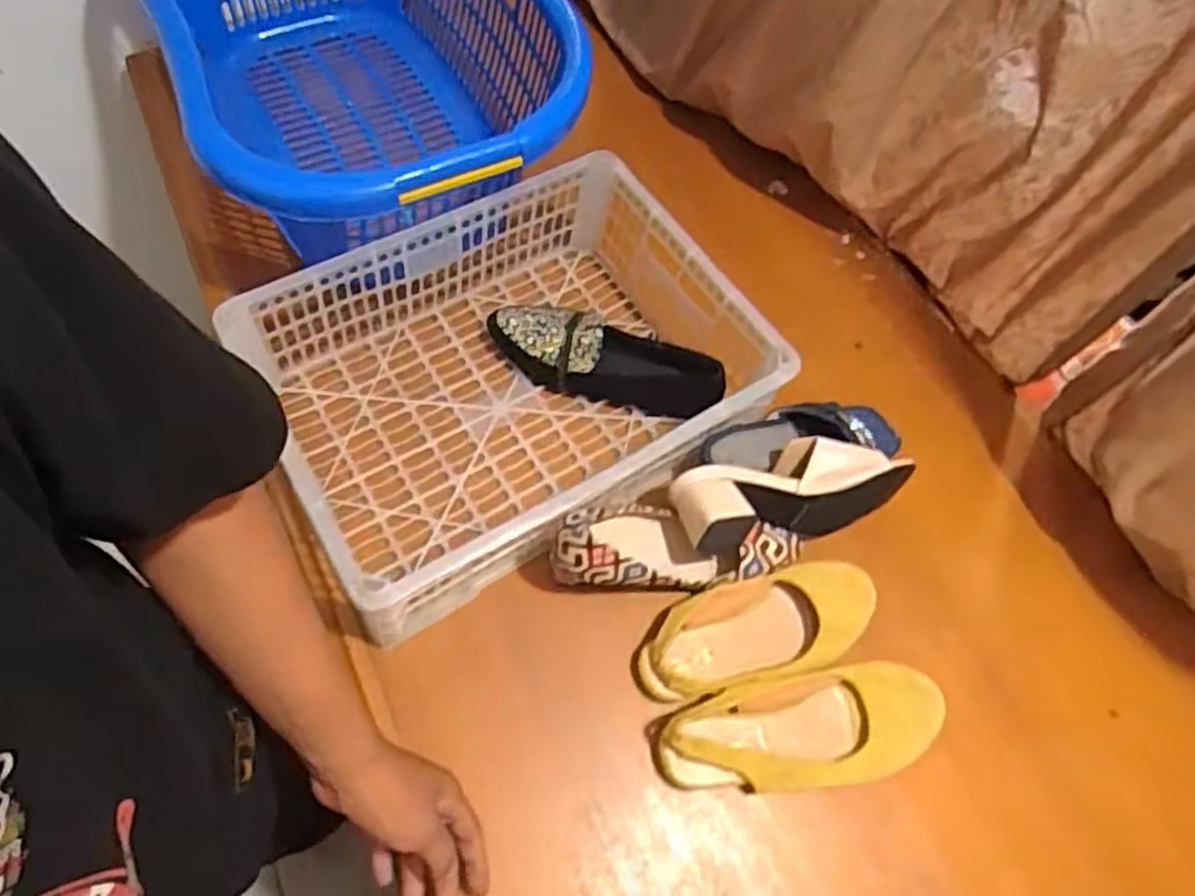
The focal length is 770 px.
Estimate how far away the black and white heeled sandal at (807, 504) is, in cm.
73.1
